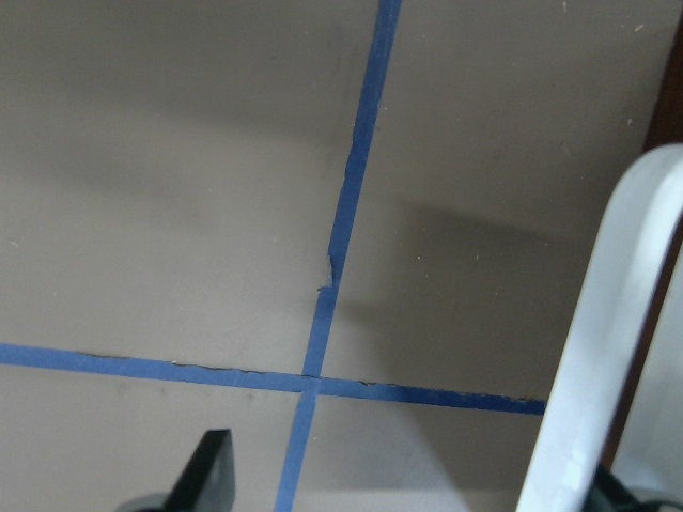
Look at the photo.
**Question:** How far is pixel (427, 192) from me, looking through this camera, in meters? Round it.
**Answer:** 0.25m.

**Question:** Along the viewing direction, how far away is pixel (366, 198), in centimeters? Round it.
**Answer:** 25cm.

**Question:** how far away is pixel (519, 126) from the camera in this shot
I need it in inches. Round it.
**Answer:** 10in.

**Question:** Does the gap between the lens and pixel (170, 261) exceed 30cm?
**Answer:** No.

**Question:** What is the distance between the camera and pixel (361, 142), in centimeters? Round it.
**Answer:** 24cm.

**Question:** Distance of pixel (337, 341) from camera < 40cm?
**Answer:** Yes.

